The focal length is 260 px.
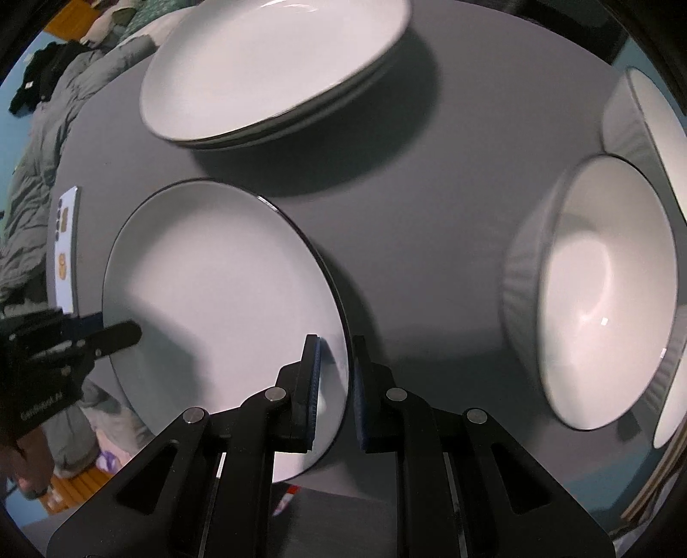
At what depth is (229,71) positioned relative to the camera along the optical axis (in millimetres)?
123

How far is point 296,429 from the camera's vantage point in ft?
0.212

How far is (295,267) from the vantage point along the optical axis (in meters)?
0.124

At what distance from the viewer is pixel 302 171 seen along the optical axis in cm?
13.2

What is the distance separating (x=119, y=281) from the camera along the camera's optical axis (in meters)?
0.136

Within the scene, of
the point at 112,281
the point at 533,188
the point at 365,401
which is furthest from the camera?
the point at 112,281

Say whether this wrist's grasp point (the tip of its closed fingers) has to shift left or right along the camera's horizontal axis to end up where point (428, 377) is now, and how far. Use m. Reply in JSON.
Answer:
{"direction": "right", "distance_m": 0.049}

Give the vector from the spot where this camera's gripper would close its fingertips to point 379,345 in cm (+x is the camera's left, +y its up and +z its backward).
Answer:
(-2.3, 0.3, -0.1)

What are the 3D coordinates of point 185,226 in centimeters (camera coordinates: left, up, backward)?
(8.3, 2.9, -13.1)

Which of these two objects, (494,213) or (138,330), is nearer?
(494,213)

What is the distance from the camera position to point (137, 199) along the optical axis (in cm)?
16.1

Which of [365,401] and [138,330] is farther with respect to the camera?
[138,330]

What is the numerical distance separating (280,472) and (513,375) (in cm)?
14.7

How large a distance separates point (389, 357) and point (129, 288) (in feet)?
0.560

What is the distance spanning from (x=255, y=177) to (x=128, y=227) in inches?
3.34

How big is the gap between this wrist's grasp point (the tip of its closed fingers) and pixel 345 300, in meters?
0.026

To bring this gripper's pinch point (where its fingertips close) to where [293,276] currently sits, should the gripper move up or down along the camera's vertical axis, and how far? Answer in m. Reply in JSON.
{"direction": "up", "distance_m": 0.038}

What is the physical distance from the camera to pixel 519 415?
0.377ft

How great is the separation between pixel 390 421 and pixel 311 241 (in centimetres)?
9.4

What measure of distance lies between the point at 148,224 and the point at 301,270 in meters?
0.099

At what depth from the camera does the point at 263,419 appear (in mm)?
64

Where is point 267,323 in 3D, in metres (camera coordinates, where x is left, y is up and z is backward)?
(0.034, -0.024, -0.136)

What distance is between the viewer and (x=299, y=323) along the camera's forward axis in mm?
129

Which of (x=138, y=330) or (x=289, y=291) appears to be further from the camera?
(x=138, y=330)

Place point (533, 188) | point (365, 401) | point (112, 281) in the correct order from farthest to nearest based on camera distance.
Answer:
1. point (112, 281)
2. point (533, 188)
3. point (365, 401)

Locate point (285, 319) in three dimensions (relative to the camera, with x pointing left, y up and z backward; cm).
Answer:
(2.4, -2.0, -13.2)

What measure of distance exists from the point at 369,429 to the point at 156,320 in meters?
0.157
